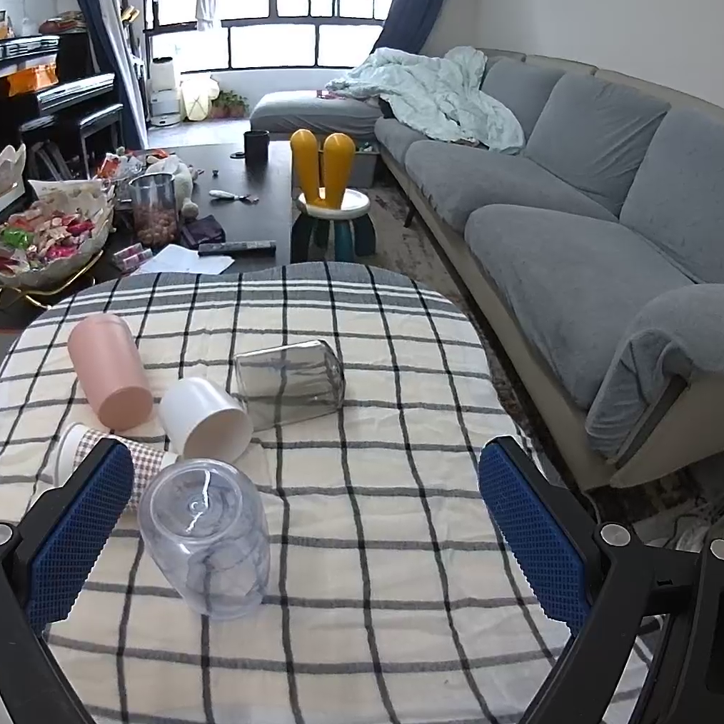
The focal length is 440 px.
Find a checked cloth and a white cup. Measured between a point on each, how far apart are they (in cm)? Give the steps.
Checked cloth: at (400, 632), depth: about 24.7 cm
White cup: at (205, 422), depth: about 33.2 cm
Gap across the image: about 20.0 cm
Depth gap = 33.2 - 24.7 = 8.5 cm
Straight-line distance = sqrt(gap across the image^2 + depth gap^2) = sqrt(20.0^2 + 8.5^2) = 21.7 cm
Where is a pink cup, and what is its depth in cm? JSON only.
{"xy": [103, 351], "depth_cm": 39.5}
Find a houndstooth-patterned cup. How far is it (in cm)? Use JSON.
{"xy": [78, 438], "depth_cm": 30.4}
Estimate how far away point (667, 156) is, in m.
0.96
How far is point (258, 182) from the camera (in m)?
1.27
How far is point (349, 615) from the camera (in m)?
0.26
